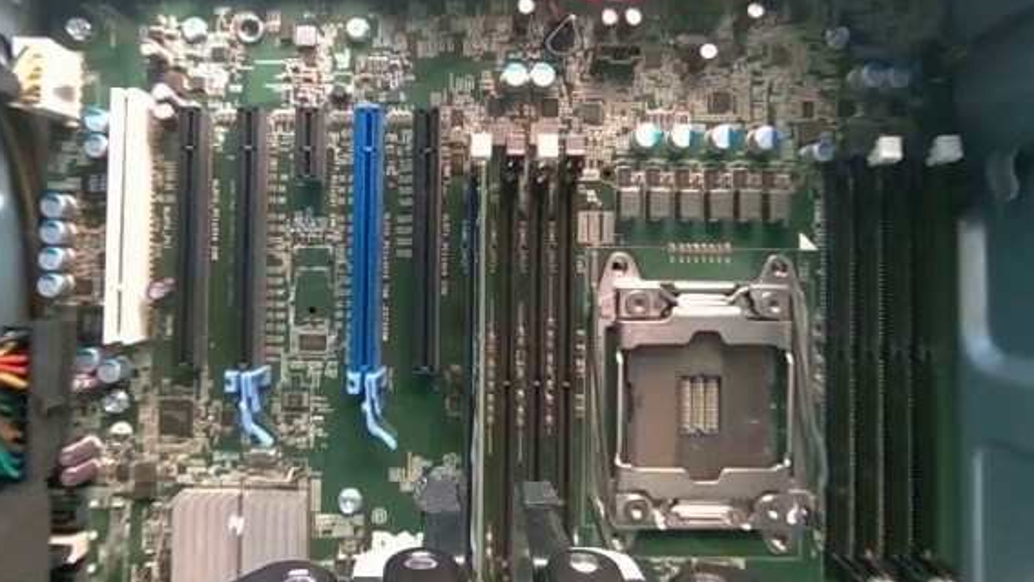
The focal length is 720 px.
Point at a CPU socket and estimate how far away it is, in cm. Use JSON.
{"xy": [697, 387], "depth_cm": 24.9}
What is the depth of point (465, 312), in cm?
25.3
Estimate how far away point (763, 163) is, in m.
0.255
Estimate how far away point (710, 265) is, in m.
0.253
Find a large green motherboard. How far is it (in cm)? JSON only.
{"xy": [438, 232], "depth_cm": 25.1}
